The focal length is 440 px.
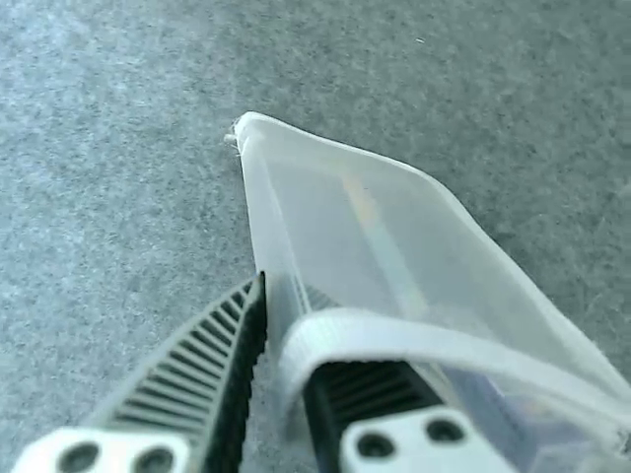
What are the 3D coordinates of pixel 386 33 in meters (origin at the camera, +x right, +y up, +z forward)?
(0.047, 0.136, 0.295)

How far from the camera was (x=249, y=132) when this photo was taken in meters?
0.266

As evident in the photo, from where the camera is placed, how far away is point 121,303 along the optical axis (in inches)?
10.09

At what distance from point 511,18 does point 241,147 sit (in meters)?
0.208

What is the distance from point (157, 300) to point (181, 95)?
4.91 inches

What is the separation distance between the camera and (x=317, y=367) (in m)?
0.099

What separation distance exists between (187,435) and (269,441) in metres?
0.196

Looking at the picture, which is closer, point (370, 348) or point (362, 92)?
point (370, 348)

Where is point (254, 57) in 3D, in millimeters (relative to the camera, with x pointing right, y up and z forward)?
(-38, 114, 281)

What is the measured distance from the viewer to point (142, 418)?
0.081 metres

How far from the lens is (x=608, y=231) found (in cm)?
29.5

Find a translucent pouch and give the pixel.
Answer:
(394,256)

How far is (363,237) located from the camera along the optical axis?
238mm

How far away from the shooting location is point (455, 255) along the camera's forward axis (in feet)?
0.849

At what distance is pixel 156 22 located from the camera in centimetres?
27.7

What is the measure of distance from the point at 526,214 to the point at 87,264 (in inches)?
10.72

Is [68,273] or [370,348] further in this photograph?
[68,273]
